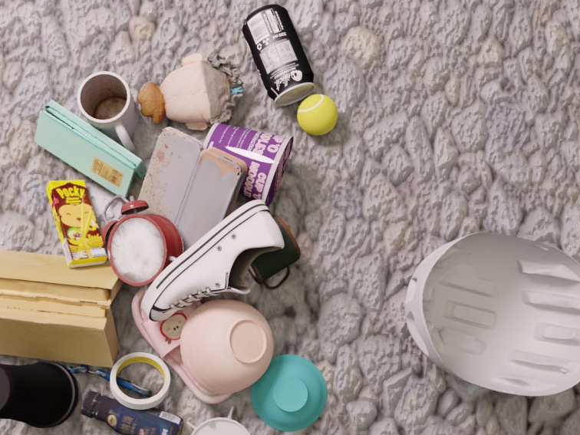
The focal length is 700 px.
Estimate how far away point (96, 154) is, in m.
1.10
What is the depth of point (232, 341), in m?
1.03
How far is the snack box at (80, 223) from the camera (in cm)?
112.9
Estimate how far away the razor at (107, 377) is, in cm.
112.6
